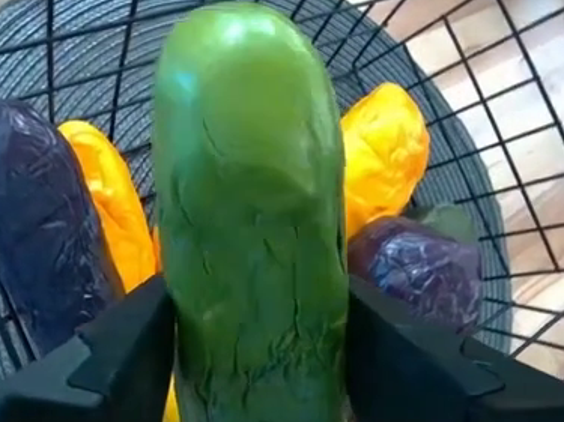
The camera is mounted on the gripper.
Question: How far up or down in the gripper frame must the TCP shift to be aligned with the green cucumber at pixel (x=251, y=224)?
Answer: Up: 2.5 cm.

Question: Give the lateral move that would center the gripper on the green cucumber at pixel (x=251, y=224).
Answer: Left: 0.4 cm.

